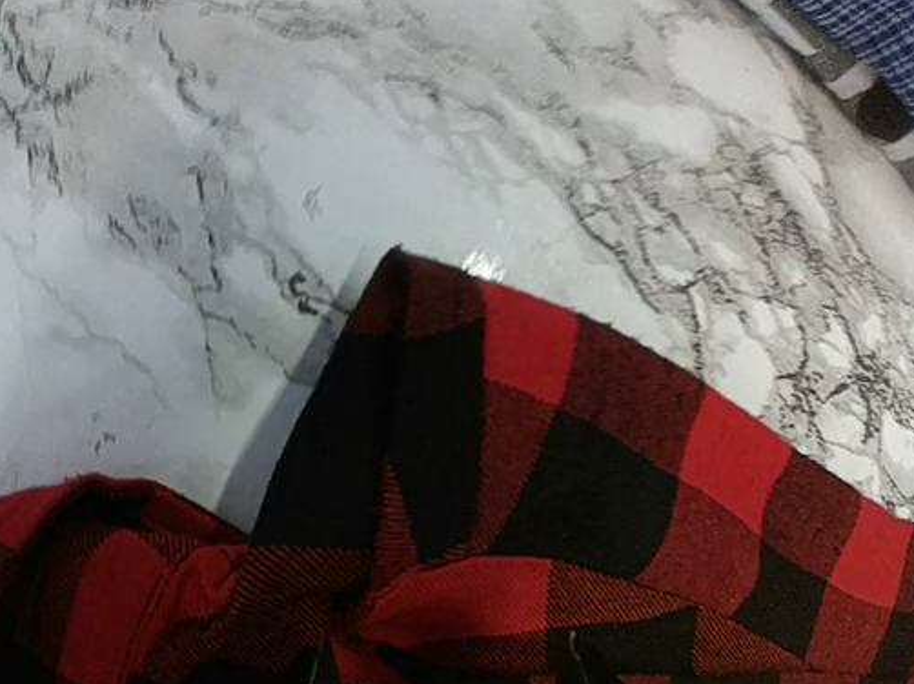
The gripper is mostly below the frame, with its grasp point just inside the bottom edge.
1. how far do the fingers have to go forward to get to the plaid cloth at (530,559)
2 cm
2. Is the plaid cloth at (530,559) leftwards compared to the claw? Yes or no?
no
